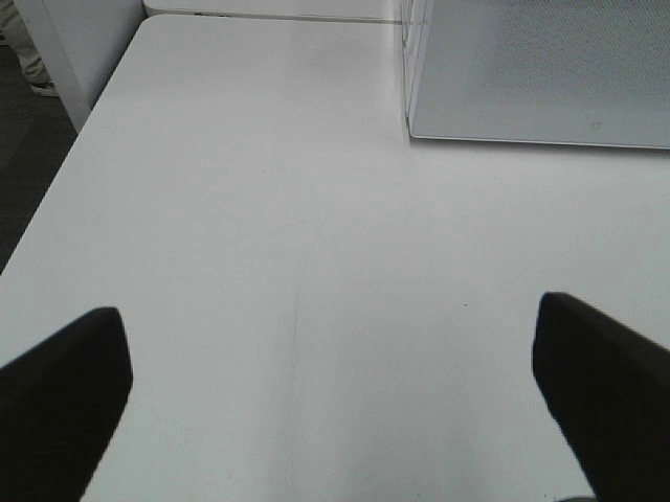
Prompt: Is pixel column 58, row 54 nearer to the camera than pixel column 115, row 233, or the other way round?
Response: Pixel column 115, row 233.

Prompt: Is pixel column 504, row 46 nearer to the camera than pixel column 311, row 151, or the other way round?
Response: Pixel column 504, row 46.

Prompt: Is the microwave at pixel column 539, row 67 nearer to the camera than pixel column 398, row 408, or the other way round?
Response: Pixel column 398, row 408.

